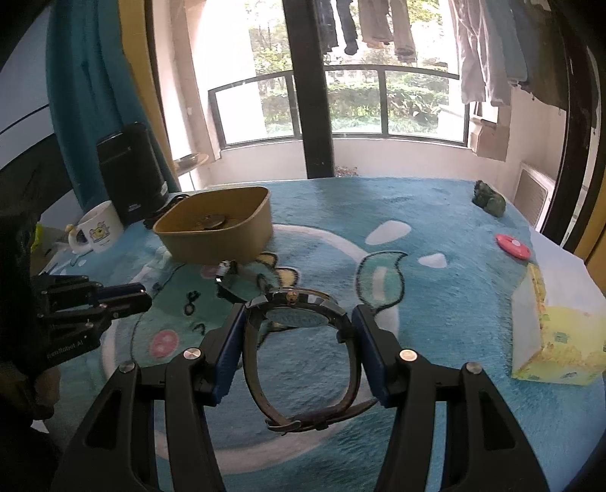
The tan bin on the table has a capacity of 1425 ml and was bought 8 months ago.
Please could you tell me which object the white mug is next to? The white mug is next to an upright black object on the left side of the table.
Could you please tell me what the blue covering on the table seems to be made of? It seems to be made of a soft, fuzzy fabric.
Which one is more distant from the lens: the spot at pixel <292, 436> or the spot at pixel <173, 99>? the spot at pixel <173, 99>
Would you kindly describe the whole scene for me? A black gripper is holding a watch above a table covered with a blue cartoon-patterned cloth. A tan bin, a white mug and a few small items are around the table. Behind it, glass doors open onto a bright balcony with clothes hanging up and greenery outside.
Which is nearer to the camera, would you say: the dark-strapped watch at <299, 307> or the spot at pixel <205, 329>? the dark-strapped watch at <299, 307>
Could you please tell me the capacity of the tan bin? 1425 ml
